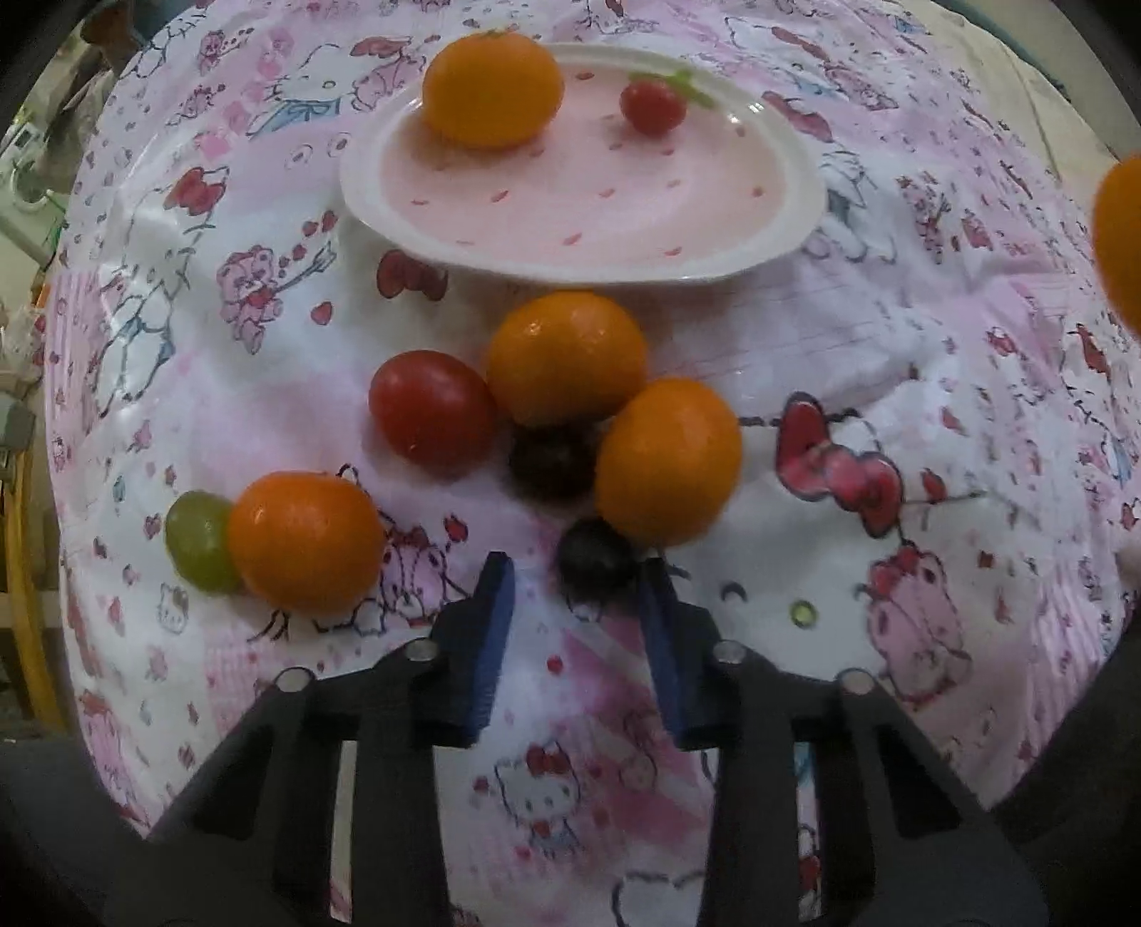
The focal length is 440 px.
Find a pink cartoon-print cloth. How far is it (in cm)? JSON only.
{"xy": [928, 343], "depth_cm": 14.1}
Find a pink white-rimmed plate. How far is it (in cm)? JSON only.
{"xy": [799, 214], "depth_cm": 12.9}
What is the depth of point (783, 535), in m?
0.123
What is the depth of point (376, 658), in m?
0.106
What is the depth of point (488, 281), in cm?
14.1
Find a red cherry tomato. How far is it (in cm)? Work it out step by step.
Location: (432, 411)
Edges: (405, 459), (464, 364)
Size in the image = √((464 - 405)² + (459 - 364)²) = 112 px
Actual size ≈ 3.1 cm
Depth = focal length × actual size / size in the image = 440 × 3.1 / 112 = 12.2 cm
